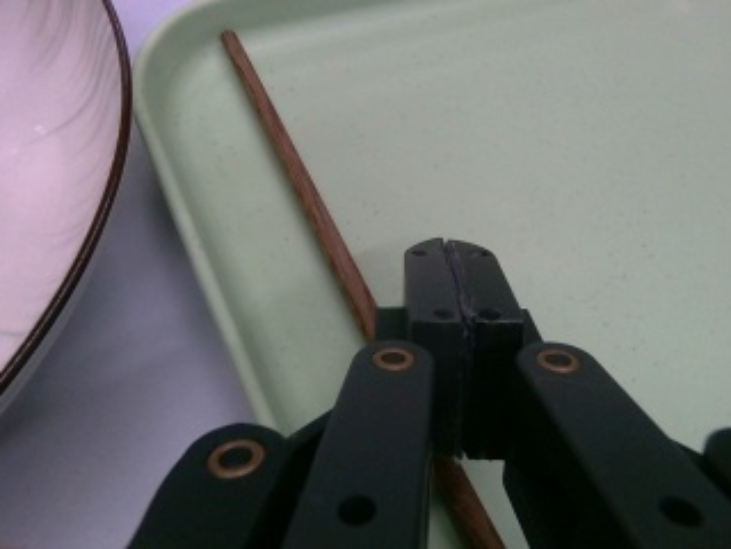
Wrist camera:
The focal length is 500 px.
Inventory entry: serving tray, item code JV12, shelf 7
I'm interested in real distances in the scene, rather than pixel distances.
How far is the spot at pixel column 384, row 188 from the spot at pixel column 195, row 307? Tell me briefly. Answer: Somewhere around 5.3 cm.
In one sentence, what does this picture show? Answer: It shows a black gripper above a light green tray holding a slender brown wooden stick, with part of a brown-rimmed white dish on the left.
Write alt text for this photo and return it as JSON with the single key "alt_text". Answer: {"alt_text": "Closed black gripper over a brown wooden stick on a pale green tray, beside a white dish with a dark rim"}
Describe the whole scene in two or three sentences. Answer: A black gripper with closed jaws reaches in from the bottom of the view over a pale green tray. A thin brown wooden stick, which looks like a chopstick, lies diagonally on the tray and passes beneath the gripper. At the left is part of a white dish with a dark brown rim, and the surface underneath looks pale purple.
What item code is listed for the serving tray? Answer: The item code listed for the serving tray is JV12.
